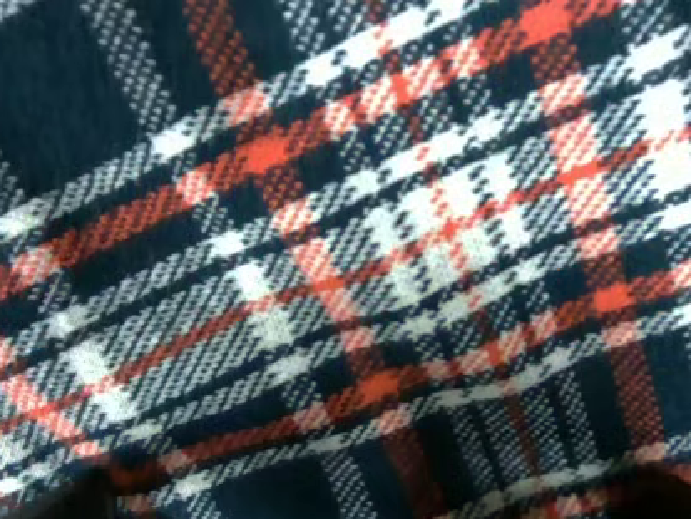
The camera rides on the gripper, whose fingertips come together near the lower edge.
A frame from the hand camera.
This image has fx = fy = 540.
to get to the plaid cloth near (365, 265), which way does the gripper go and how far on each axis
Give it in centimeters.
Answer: 0.4 centimeters left / 4.3 centimeters up / 0.3 centimeters forward
